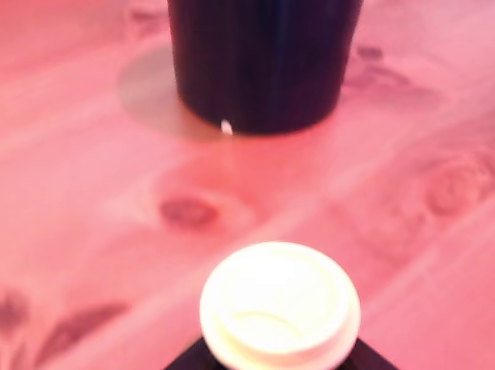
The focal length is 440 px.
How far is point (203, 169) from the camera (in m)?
0.182
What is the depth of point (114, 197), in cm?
16.9
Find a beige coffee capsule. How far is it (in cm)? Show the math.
Location: (280, 312)
Edges: (222, 363), (342, 269)
Size in pixels = sqrt((342 - 222)^2 + (363 - 269)^2) = 152 px
Actual size ≈ 3.4 cm
Distance = focal length * actual size / size in pixels = 440 * 3.4 / 152 = 9.8 cm
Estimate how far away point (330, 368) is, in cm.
9.2
